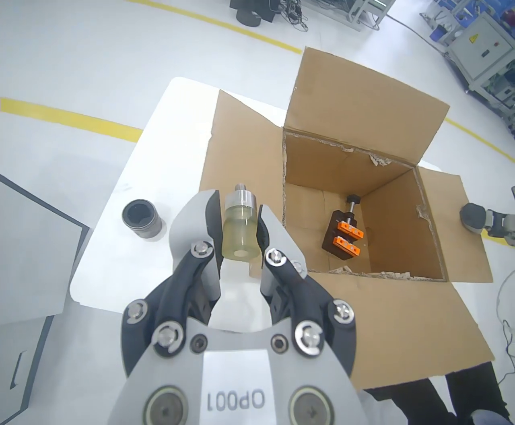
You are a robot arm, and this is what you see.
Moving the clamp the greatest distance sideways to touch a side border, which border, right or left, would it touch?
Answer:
left
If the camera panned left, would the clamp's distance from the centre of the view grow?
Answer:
yes
